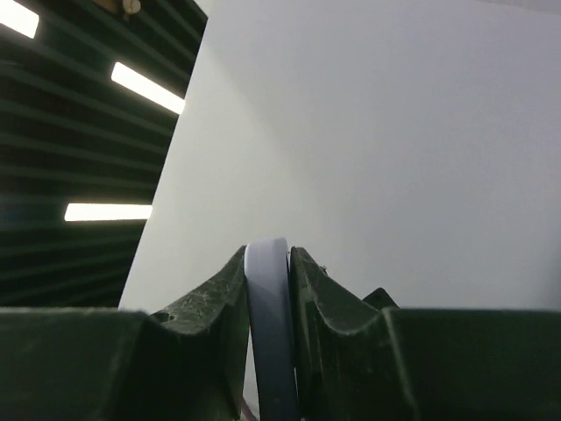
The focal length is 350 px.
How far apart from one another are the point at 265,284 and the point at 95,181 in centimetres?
258.4

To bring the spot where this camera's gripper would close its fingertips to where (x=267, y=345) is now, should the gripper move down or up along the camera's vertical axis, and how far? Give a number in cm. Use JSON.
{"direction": "down", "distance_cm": 2.2}

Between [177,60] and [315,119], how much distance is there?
2.199m

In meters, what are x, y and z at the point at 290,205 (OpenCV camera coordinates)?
(0.028, -0.009, 0.806)

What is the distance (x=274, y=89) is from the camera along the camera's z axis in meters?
0.809

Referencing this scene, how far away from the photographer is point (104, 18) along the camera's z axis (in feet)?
6.548

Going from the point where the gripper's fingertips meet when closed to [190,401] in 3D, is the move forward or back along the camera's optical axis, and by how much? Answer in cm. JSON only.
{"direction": "back", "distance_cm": 10.4}

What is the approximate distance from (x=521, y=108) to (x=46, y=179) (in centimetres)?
229.8

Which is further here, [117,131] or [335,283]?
[117,131]

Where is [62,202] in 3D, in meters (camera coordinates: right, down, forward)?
(-1.376, -0.046, 2.179)

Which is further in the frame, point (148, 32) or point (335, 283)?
point (148, 32)

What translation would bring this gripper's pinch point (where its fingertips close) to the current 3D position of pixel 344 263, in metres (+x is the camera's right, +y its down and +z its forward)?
(0.152, 0.103, 0.629)

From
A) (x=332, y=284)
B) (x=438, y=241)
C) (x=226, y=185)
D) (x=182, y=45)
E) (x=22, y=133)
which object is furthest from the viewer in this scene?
(x=182, y=45)

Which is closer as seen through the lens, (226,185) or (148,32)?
(226,185)

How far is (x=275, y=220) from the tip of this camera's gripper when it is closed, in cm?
66.6

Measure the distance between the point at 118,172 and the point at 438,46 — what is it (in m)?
2.358

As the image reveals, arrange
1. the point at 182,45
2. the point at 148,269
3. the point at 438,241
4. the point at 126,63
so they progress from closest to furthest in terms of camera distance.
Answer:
the point at 438,241 < the point at 148,269 < the point at 126,63 < the point at 182,45

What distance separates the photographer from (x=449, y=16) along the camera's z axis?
712 millimetres

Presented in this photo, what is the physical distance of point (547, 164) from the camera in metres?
0.673

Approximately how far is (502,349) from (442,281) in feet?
2.560

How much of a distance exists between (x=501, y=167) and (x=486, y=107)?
12.7cm

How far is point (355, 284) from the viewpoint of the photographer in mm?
773

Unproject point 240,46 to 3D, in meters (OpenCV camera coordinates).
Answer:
(-0.092, -0.394, 0.829)

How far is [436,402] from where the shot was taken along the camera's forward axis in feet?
0.095

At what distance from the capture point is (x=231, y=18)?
0.834 m

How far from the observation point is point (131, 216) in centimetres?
278.2

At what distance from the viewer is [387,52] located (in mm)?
745
